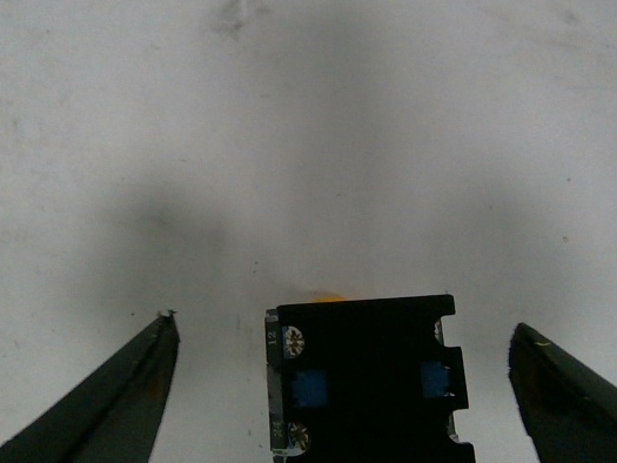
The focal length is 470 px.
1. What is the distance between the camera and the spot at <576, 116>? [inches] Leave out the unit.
7.2
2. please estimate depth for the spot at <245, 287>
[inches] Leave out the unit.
6.3
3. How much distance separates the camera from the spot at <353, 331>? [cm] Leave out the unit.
8.6
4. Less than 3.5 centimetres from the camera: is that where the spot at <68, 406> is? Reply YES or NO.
NO
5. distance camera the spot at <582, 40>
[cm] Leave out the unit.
19.0
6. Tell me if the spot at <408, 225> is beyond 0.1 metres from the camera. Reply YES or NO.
YES
